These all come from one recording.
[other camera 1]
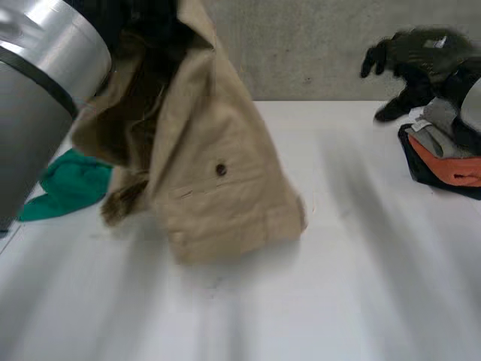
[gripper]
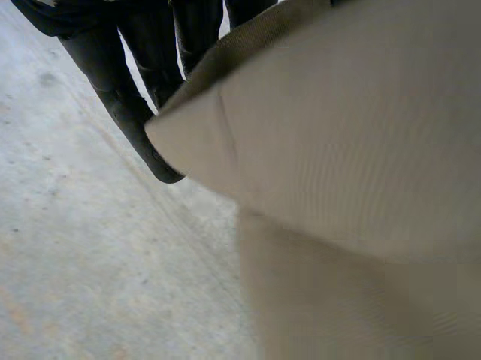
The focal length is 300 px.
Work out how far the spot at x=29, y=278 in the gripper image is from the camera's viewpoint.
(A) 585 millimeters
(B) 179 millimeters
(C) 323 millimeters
A
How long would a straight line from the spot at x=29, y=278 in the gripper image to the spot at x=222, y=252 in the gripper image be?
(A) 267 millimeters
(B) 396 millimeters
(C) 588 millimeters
B
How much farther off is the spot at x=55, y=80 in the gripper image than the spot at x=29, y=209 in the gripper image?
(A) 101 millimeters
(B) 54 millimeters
A
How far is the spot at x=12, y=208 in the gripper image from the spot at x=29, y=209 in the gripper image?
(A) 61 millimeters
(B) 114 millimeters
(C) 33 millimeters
C
